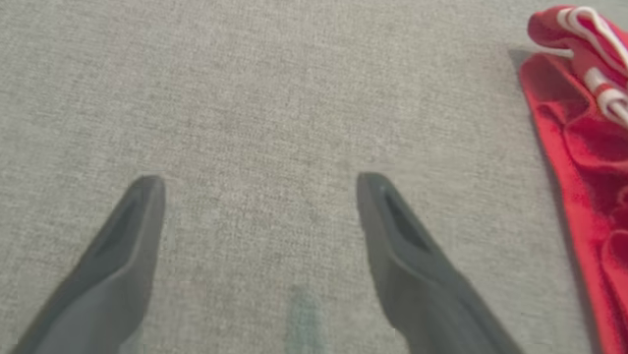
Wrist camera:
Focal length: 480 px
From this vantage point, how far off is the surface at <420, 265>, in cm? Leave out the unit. 8.2
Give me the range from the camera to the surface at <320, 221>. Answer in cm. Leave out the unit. 15.4
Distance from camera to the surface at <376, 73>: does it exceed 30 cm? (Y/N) N.
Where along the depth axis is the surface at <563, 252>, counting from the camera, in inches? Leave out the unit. 6.7
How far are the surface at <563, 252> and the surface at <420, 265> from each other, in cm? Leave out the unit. 11.0
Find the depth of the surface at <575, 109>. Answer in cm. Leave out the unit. 20.0
